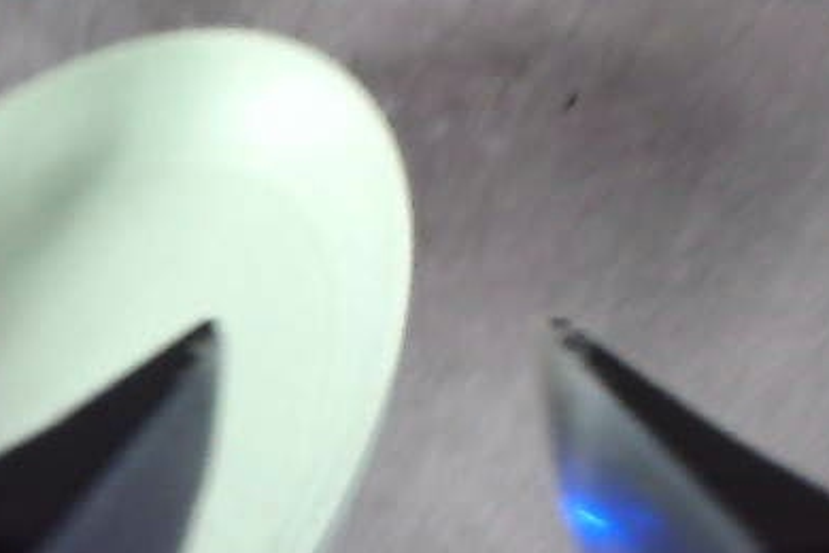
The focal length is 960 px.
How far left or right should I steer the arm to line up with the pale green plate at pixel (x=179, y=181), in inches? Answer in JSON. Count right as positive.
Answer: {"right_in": -2.6}
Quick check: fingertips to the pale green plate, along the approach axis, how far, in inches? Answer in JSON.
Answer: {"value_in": 5.9}
